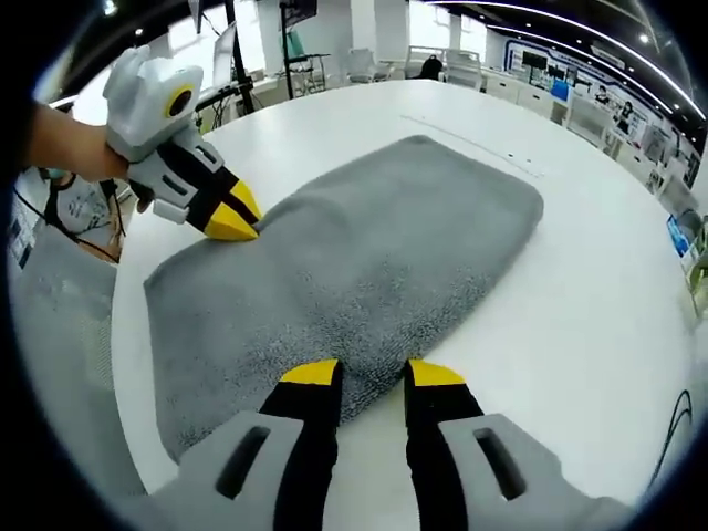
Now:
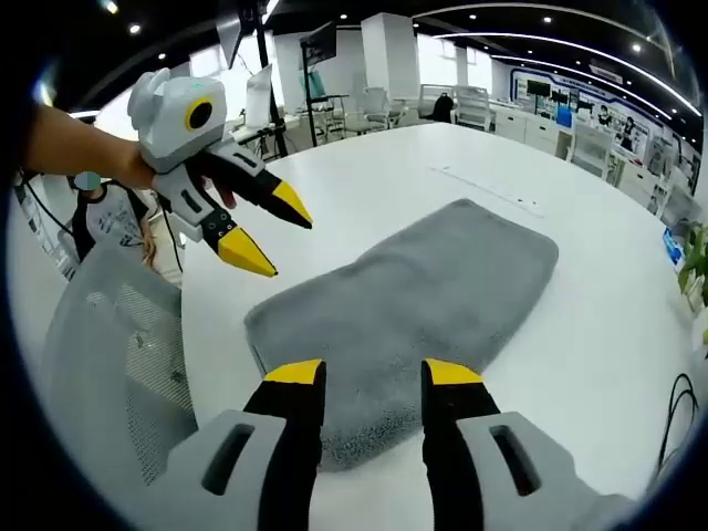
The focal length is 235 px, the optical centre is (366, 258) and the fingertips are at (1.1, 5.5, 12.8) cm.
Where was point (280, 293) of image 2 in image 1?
[185, 249]
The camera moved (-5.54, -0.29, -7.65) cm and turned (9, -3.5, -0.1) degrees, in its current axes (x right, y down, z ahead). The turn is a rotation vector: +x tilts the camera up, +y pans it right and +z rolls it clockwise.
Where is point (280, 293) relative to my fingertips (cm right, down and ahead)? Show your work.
Same point in image 1: (185, 249)
Lens distortion: too large to triangulate
Depth ~ 24.4 cm
Right of the camera ~ -9.5 cm
Down from the camera ~ 3.9 cm
From the fingertips = (right, down, depth) - fingertips = (-9.5, 3.9, 24.4) - (1.1, 5.5, 12.8) = (-10.6, -1.6, 11.6) cm
Would closing now pinch that exact spot? no
